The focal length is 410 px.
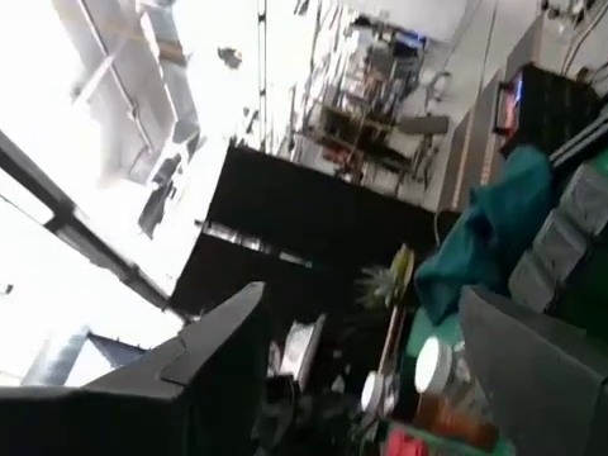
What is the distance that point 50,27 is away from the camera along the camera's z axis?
287.0 centimetres

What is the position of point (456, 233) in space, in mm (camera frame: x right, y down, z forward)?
(183, 7, 480)

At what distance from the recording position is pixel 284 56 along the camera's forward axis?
4225 mm

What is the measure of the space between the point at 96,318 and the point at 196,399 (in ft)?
13.517

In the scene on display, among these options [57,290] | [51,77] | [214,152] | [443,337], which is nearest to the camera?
[443,337]

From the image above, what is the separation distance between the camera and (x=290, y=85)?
4.446m

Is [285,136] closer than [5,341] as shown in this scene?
No

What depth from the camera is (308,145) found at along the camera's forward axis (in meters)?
4.763

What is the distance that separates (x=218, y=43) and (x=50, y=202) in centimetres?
253.4

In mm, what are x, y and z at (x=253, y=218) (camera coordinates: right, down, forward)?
(-280, -53, 2362)

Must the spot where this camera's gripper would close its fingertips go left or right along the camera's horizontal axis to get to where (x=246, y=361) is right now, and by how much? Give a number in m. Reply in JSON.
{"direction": "left", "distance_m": 0.029}

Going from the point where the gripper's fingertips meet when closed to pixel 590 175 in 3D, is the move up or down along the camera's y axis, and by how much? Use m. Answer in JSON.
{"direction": "up", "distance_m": 0.051}

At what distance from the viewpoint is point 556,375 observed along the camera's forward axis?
67 mm

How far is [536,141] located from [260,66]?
3.137m

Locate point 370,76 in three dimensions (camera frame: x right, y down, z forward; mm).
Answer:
(739, -1669, 4498)

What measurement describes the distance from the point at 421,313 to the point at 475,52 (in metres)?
4.251

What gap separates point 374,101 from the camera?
4.577 meters

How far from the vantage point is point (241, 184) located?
242.4cm

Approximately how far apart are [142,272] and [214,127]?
1.838 m

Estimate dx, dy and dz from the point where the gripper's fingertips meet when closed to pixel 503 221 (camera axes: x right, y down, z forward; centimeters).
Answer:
(19.2, -2.7, 30.9)

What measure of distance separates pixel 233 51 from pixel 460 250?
13.601 feet

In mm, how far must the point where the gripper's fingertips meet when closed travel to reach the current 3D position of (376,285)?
630

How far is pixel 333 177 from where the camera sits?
248.4 cm

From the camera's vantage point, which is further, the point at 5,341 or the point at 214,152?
the point at 214,152

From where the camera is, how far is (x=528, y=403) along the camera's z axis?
7.5 cm

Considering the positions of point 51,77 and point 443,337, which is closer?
point 443,337

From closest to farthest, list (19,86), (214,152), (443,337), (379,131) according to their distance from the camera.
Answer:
1. (443,337)
2. (19,86)
3. (214,152)
4. (379,131)
